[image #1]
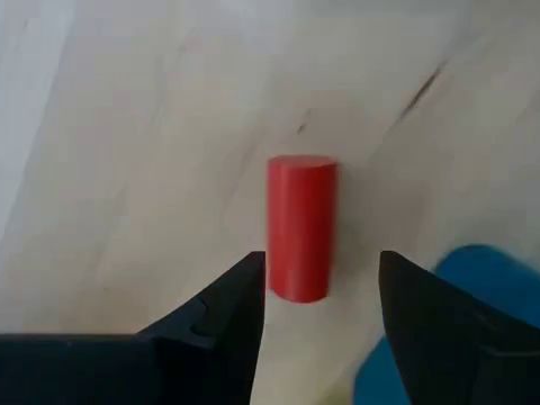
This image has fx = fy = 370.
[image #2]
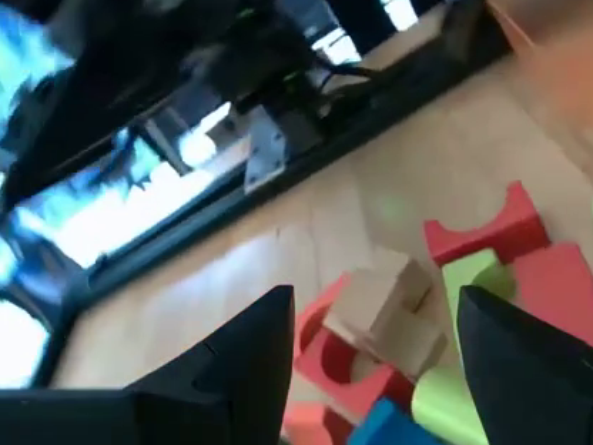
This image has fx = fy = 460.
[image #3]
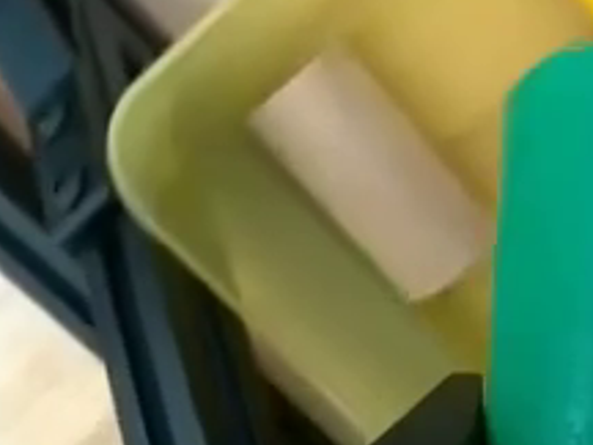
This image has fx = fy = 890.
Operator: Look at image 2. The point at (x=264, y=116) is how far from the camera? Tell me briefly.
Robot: It's 43.2 centimeters away.
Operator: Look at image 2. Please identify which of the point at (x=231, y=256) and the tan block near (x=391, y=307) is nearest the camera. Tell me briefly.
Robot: The tan block near (x=391, y=307) is nearer the lens.
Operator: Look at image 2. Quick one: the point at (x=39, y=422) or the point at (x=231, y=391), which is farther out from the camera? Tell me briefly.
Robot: The point at (x=231, y=391) lies farther out.
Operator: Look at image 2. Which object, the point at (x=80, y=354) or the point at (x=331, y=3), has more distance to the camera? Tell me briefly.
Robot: Farther: the point at (x=331, y=3)
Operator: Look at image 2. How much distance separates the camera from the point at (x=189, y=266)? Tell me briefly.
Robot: About 48.6 centimeters from the camera.
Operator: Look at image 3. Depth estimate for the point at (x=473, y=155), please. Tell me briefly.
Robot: Depth: 23.2 centimeters.
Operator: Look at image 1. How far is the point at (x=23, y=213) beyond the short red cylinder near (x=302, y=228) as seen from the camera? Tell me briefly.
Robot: Roughly 3.7 centimeters farther from the camera.
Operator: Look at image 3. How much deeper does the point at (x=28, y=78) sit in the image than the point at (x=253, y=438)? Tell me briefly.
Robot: Around 4.2 centimeters, I think.
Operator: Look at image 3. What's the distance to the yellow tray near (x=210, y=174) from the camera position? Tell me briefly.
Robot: Maybe 20.9 centimeters.
